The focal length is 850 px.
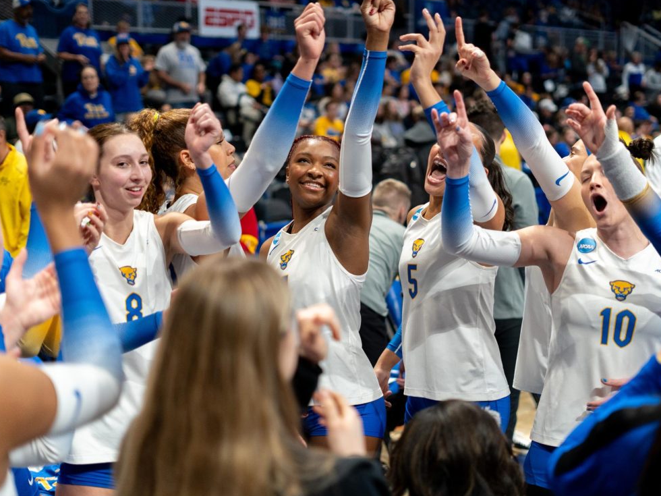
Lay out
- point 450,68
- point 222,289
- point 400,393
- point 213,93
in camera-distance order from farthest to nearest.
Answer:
point 450,68 > point 213,93 > point 400,393 > point 222,289

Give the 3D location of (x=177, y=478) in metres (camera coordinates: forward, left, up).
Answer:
(1.40, 0.25, -0.38)

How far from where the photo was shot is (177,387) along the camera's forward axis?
1.42 metres

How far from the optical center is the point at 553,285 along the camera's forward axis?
2.95 meters

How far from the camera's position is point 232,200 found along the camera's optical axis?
266cm

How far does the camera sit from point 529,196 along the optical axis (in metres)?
5.06

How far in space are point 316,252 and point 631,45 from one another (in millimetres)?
21117

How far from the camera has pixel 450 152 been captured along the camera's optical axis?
2.71m

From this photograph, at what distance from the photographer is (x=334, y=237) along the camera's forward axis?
3073mm

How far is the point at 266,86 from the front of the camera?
13.0 m

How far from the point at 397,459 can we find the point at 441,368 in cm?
124

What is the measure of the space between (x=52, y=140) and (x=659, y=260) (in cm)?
199

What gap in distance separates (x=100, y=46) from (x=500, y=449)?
10.7 meters

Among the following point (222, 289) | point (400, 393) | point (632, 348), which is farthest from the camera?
point (400, 393)

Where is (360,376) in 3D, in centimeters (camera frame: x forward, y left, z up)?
(306, -11, -46)

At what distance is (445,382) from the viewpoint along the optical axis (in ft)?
10.6

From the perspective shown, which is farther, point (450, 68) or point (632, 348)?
point (450, 68)

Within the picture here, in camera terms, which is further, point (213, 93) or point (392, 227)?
point (213, 93)

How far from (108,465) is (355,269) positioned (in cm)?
107

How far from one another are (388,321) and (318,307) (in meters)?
4.53

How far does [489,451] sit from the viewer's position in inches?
79.1

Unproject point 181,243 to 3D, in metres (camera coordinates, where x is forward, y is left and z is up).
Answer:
(2.86, 0.50, 0.01)

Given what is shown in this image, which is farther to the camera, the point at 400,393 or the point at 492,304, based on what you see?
the point at 400,393
